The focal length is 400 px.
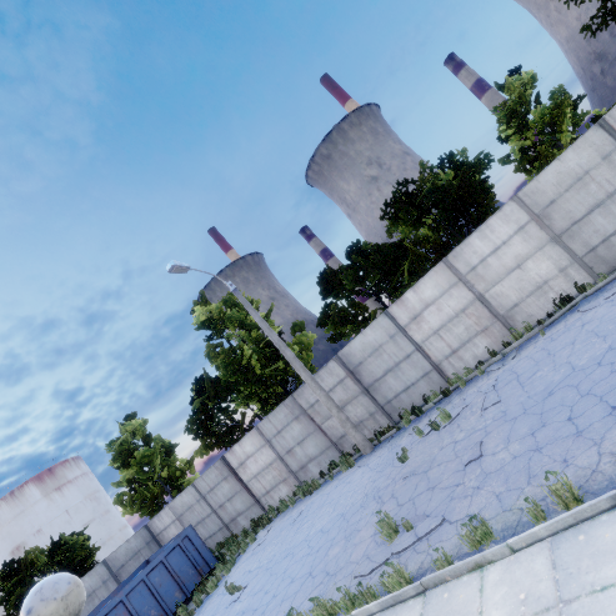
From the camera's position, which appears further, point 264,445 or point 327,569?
point 264,445

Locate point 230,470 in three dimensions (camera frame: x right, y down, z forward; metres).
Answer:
(-3.89, 8.24, 20.15)

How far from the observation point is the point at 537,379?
371 inches

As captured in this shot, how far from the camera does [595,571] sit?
13.3 feet

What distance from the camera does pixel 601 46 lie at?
70.8 m

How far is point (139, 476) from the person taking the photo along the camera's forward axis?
82.5ft

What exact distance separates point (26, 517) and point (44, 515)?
5.63ft

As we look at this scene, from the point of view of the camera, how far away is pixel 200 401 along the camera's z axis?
25495 millimetres

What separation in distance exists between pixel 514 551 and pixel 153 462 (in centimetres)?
2475

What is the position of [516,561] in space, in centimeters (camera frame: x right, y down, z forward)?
(264, 321, 498)

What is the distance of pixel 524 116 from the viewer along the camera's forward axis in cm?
1635

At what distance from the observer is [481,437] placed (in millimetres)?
8940

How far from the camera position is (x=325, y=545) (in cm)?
1046

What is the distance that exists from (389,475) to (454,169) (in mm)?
14177

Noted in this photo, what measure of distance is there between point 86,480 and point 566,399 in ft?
196

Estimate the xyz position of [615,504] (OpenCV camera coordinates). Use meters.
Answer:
(3.55, 2.27, 4.55)

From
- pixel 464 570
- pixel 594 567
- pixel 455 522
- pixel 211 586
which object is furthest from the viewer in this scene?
pixel 211 586

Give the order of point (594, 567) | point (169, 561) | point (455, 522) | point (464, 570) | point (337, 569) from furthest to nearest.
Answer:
point (169, 561)
point (337, 569)
point (455, 522)
point (464, 570)
point (594, 567)

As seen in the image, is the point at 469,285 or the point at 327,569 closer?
the point at 327,569

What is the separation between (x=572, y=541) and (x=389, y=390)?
11396 millimetres

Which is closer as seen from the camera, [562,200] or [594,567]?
[594,567]

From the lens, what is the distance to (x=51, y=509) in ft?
155

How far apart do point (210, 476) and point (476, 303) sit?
15814 millimetres
